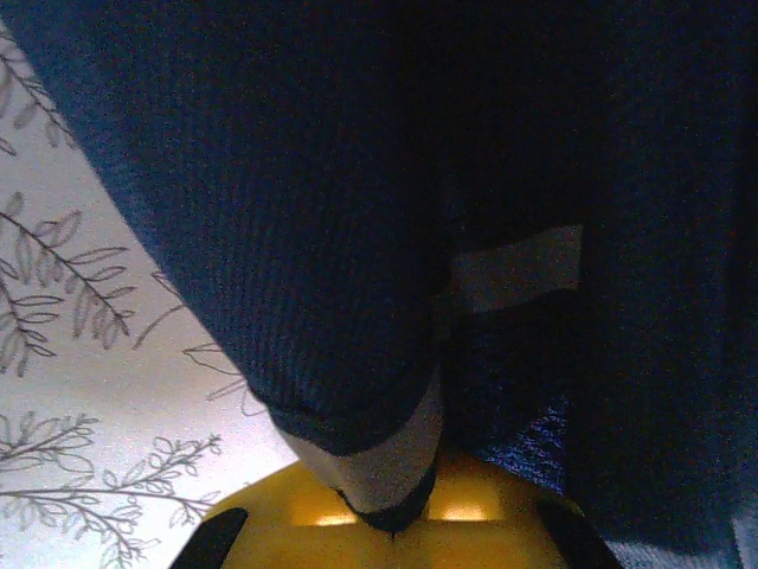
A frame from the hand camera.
Which way, up or down in the image, would the table cover at 83,391 have to slide to end up at the student bag at 308,237? Answer in JSON. -> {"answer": "up"}
To line the gripper up with the table cover at 83,391 along the image's horizontal axis, should it move left or right? Answer in JSON. -> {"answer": "left"}
Does the student bag at 308,237 have to move farther from or closer to the camera to get to the table cover at 83,391? Answer in JSON. -> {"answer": "farther"}
In the camera image, which side of the student bag at 308,237 is the hand on: right or left? Answer in JSON. -> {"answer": "right"}
